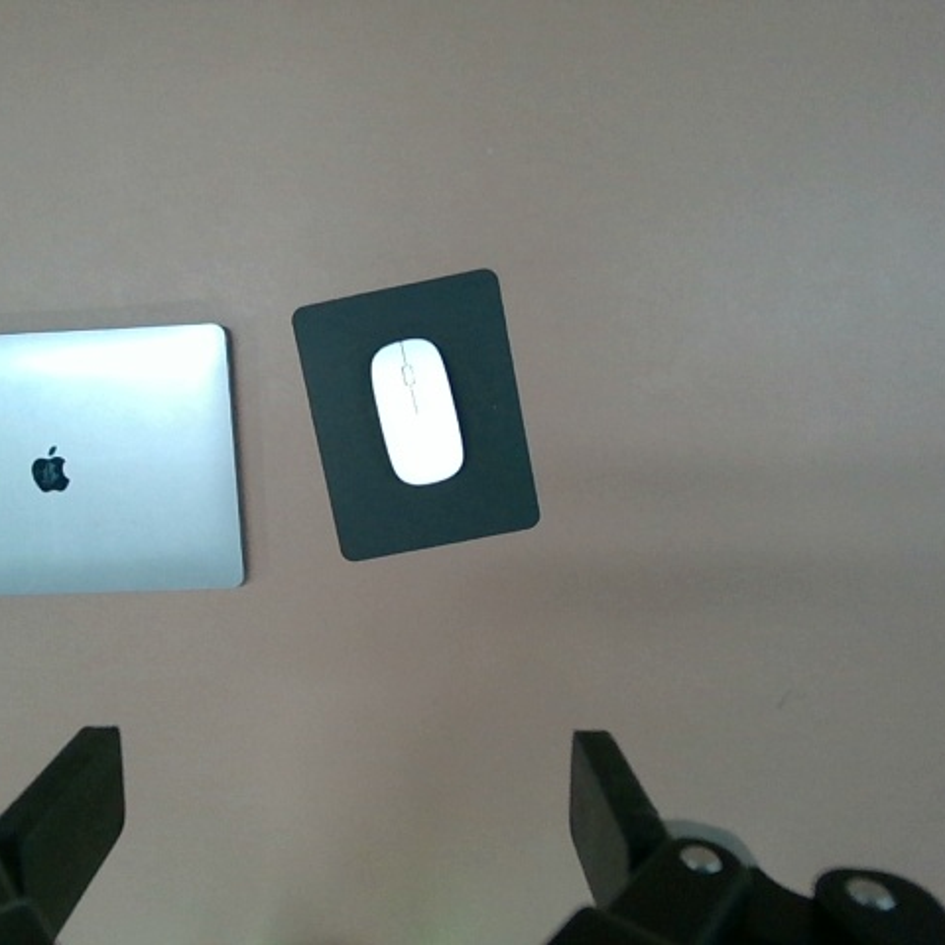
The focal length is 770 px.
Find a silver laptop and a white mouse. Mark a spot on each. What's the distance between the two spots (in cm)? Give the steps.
Silver laptop: pixel (54, 461), depth ≈ 61.3 cm
White mouse: pixel (408, 369), depth ≈ 58.7 cm
Offset in the image plane ≈ 29.4 cm
Depth offset = 61.3 − 58.7 = 2.6 cm
Straight-line distance = √(offset in the image plane² + depth offset²) = √(29.4² + 2.6²) = 29.5 cm
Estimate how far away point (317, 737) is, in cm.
65.1
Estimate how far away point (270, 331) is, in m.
0.603
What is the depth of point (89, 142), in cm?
58.5
